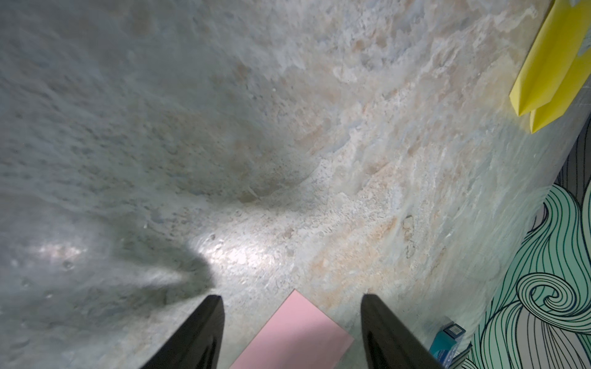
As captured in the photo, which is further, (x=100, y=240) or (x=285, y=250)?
(x=285, y=250)

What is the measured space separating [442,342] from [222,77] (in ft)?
1.68

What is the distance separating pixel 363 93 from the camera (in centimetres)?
12.1

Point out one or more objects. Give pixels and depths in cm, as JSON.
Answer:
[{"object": "paper", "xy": [293, 331], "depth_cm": 15.4}, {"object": "small blue box", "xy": [448, 342], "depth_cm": 36.7}]

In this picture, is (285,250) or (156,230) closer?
(156,230)

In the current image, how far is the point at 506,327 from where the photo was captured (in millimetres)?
601

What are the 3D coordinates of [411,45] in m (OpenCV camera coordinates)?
(0.075, -0.084, 0.130)

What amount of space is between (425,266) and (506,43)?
8.87 inches

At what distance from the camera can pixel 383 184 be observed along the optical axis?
15.7 centimetres

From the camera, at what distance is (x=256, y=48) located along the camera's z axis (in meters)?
0.09

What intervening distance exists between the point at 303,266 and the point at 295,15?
0.13 metres

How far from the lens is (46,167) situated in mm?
65

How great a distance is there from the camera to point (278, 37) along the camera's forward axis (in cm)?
8.8

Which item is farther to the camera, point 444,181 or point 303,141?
point 444,181

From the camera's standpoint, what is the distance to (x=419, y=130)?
0.16 metres

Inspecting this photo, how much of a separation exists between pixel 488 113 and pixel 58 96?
0.32 meters

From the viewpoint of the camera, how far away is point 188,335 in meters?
0.07

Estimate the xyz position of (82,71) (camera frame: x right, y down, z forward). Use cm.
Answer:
(-6.4, -3.4, 6.3)
